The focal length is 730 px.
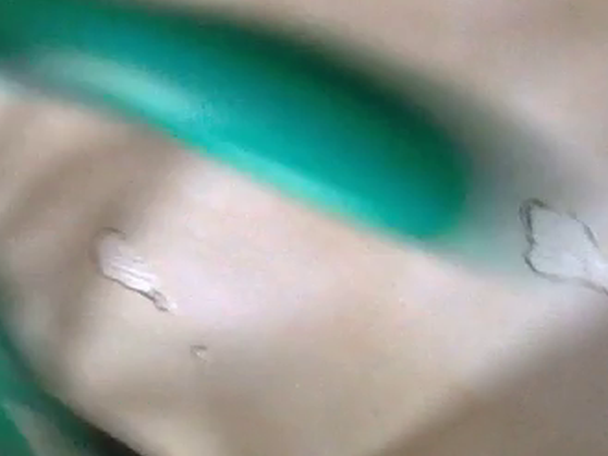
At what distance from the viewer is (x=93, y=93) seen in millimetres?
86

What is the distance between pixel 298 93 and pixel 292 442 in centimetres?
4.0

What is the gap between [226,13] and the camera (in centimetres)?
8.4

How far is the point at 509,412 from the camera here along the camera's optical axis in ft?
0.267

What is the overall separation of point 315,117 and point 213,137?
12 mm

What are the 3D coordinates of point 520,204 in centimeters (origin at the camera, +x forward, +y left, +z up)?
(8.0, -2.3, 0.2)

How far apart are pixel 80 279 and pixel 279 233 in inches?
1.01

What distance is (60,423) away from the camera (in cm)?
8.8

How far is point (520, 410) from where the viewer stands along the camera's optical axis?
3.19 inches

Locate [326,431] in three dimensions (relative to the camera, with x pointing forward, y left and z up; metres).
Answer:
(0.084, -0.003, -0.024)

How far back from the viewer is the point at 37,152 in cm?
8.8

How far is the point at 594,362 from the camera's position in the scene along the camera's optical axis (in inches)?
3.14

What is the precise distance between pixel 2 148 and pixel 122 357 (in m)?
0.029

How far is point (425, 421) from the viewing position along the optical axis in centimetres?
8.3

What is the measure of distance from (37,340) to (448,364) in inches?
1.98

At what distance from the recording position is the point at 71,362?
89 mm

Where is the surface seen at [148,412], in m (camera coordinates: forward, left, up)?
(0.088, 0.019, -0.023)
